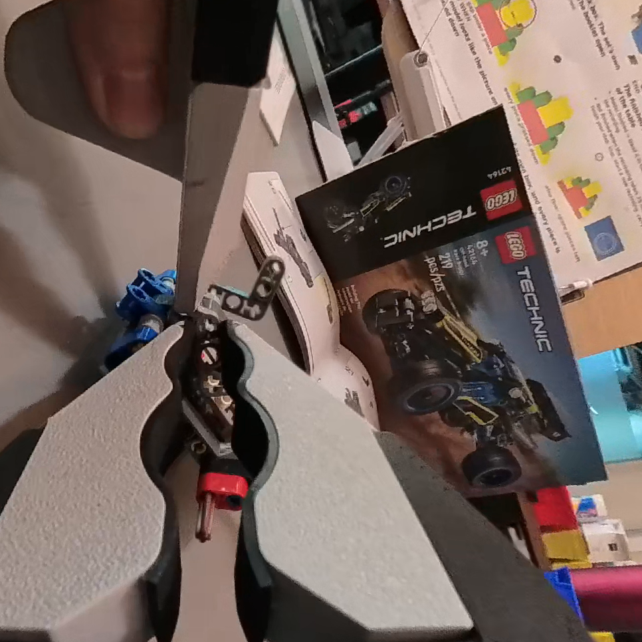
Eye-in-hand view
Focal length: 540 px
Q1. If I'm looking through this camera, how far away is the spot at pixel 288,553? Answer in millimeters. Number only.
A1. 70

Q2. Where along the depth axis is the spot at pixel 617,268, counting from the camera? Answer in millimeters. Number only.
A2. 514

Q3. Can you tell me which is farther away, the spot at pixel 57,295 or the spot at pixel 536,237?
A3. spot at pixel 536,237

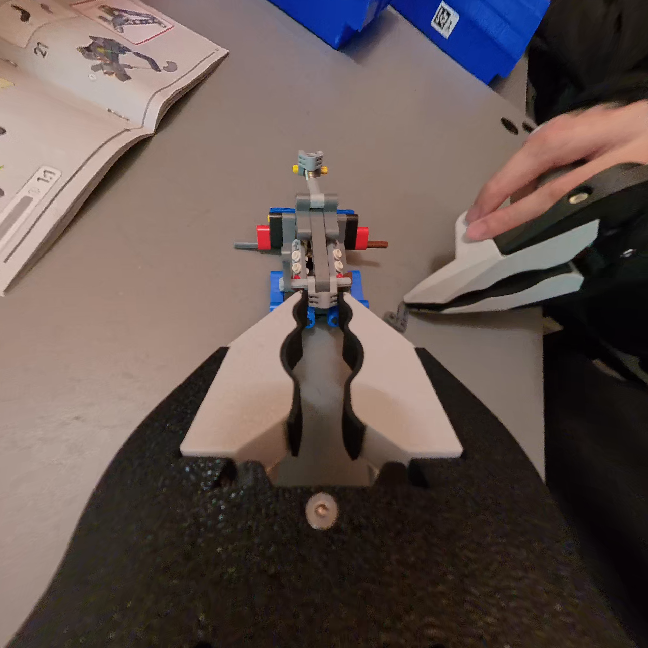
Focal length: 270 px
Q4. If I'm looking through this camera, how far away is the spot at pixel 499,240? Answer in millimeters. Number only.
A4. 149

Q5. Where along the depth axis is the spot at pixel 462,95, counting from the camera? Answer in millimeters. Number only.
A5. 398

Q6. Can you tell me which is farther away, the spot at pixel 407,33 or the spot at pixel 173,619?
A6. spot at pixel 407,33

